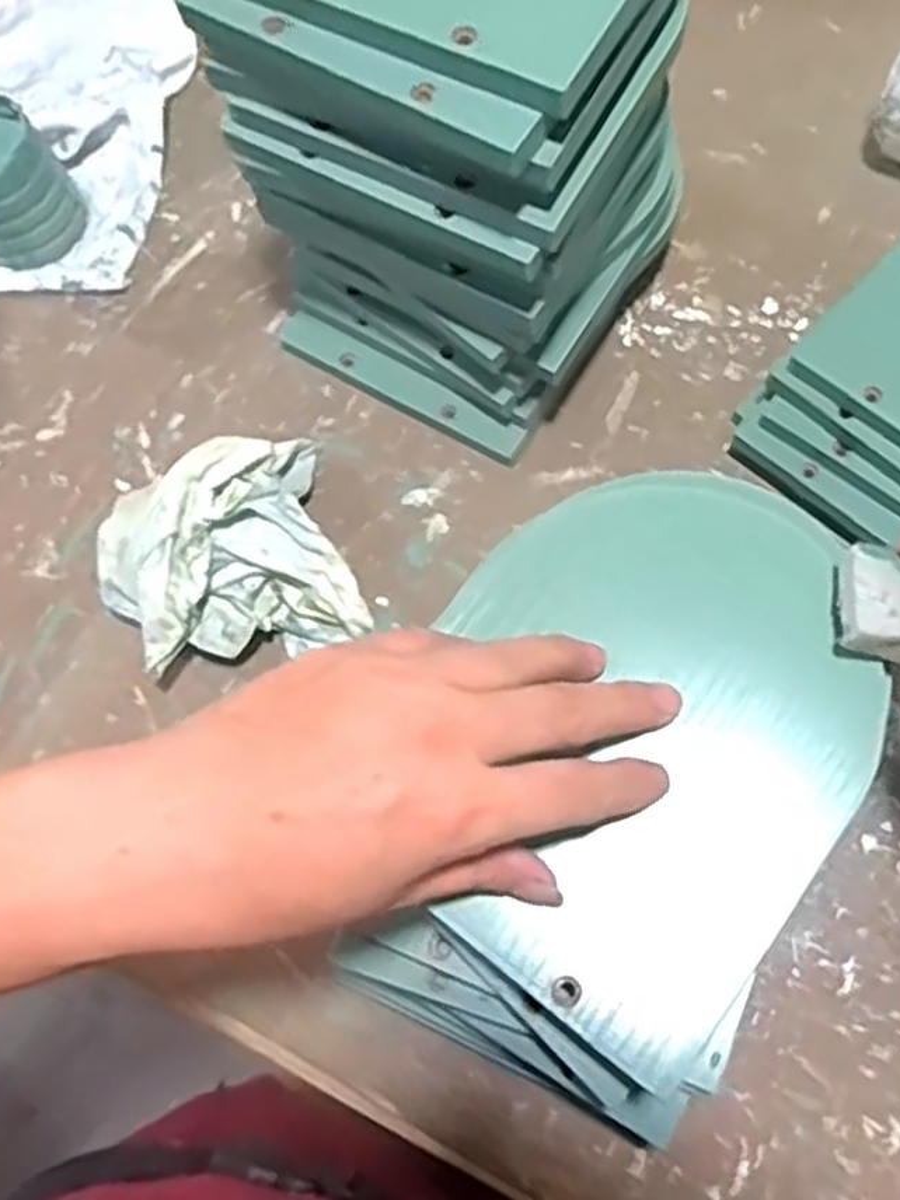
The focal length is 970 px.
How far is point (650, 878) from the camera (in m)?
0.318
